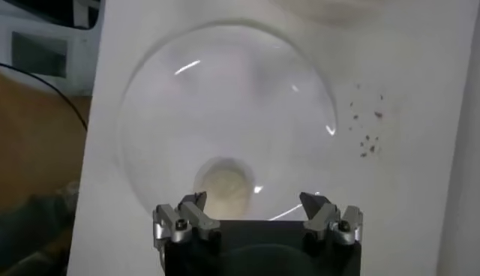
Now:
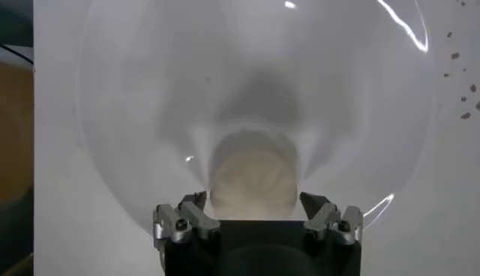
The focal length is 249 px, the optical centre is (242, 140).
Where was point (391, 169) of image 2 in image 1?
[315, 187]
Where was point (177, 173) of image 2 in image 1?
[174, 182]
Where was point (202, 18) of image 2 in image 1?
[198, 87]
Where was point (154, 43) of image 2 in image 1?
[167, 100]
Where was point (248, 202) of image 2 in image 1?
[218, 201]
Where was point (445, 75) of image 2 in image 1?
[349, 128]
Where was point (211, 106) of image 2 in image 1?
[199, 140]
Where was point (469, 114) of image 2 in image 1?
[365, 154]
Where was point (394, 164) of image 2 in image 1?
[317, 184]
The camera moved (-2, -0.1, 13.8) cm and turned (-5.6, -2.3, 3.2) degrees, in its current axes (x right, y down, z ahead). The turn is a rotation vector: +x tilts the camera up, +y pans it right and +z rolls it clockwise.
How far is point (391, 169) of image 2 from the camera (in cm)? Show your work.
In image 1: (315, 187)
Lens distortion: small
Corrected for the turn = (315, 187) rotated by (5.6, 2.3, -3.2) degrees = (327, 158)
Shift in x = 327 - 391 = -64 px
Pixels from centre = 327 - 242 = 85 px
Depth = (focal length * move right - pixels from centre * move ahead) / shift = (249 * (-2) - 85 * 13.8) / (-64) = (-498 - 1173) / (-64) = -1671 / (-64) = 26.1 cm
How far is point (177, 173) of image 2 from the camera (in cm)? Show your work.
In image 1: (174, 182)
Lens distortion: small
Corrected for the turn = (174, 182) rotated by (5.6, 2.3, -3.2) degrees = (187, 160)
Shift in y = 160 - 173 = -13 px
Pixels from centre = 160 - 140 = 20 px
Depth = (focal length * move down - pixels from centre * move ahead) / shift = (249 * (-0.1) - 20 * 13.8) / (-13) = (-24.9 - 276) / (-13) = -300.9 / (-13) = 23.1 cm
